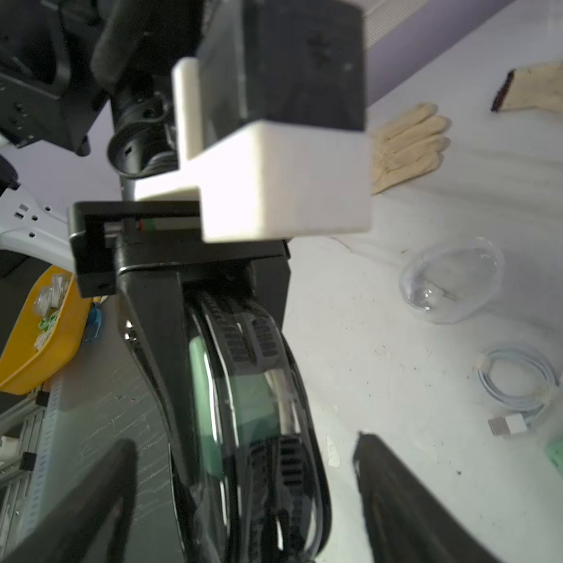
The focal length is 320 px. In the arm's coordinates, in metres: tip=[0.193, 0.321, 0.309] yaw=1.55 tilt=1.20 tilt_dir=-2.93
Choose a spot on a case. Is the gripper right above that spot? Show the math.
Case: at (252, 478)
Going straight down, the gripper lands at: (271, 465)
Gap right in the picture: about -0.007 m
Gap up in the picture: about -0.003 m
Picture right, in the arm's axes = (cos(yaw), sin(yaw)) = (cos(1.55), sin(1.55)) = (0.021, 1.000)
Picture up, in the arm's axes = (-sin(yaw), cos(yaw)) = (-1.000, 0.021)
Move = gap right * picture right + gap up * picture up = -0.007 * (0.021, 1.000) + (-0.003) * (-1.000, 0.021) = (0.003, -0.007) m
Target = tip + move = (0.193, 0.321) + (0.003, -0.007) = (0.196, 0.314) m
Distance to move = sqrt(0.003^2 + (-0.007)^2) = 0.008 m
Lined up (within 0.02 m)? 0.008 < 0.02, so yes
